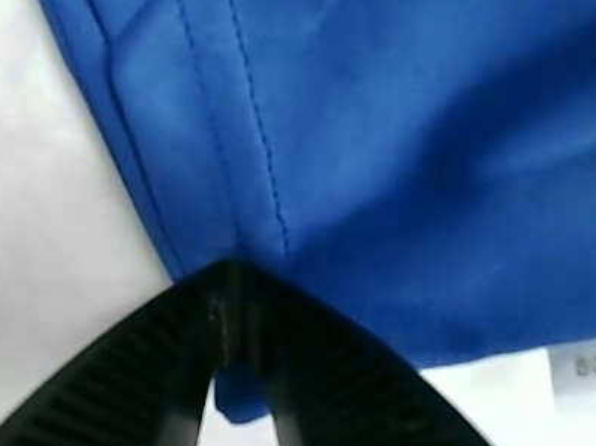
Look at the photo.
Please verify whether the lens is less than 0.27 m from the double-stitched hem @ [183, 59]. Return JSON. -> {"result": true}
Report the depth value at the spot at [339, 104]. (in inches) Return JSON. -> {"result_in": 5.2}
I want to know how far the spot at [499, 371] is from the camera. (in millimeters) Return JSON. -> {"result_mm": 142}
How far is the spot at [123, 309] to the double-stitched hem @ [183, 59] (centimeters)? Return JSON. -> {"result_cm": 5.3}
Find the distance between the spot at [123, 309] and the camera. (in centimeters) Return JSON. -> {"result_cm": 14.1}
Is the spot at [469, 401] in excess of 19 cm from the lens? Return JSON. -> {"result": false}
